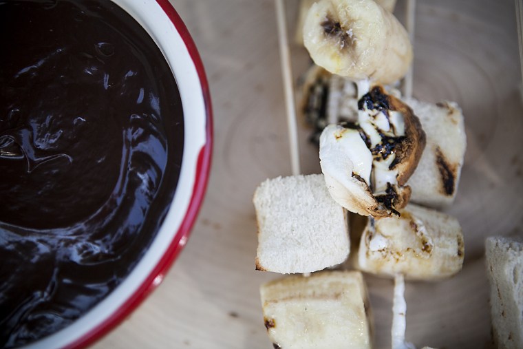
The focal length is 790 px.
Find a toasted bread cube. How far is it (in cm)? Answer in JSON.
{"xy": [299, 226], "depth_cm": 24.1}
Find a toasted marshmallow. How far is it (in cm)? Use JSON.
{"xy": [373, 151], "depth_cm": 23.4}
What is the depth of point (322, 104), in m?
0.262
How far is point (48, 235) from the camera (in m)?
0.223
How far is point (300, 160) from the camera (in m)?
0.266
